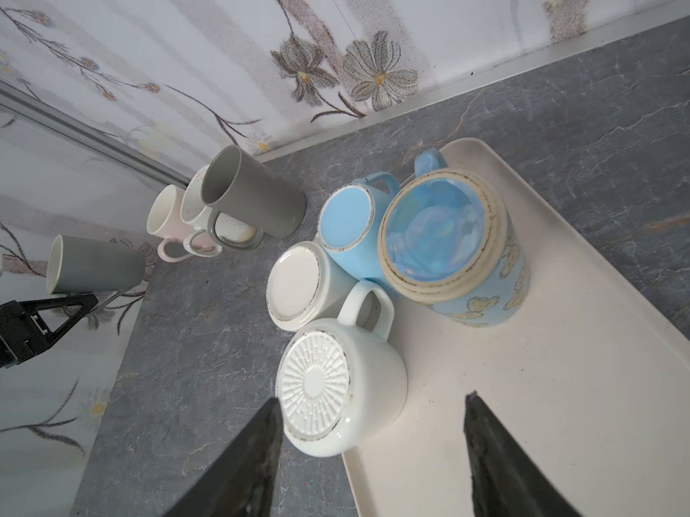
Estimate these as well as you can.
- Measured from the camera, what are the coordinates of the handle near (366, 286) along x right, y down, z forward? Please use millimeters.
= [-1, 28, 247]
- Report the 3D vector pointing from the gripper's fingertips to the blue mug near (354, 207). Axes: x right, y down, z forward. Units: millimeters.
= [-11, -84, 141]
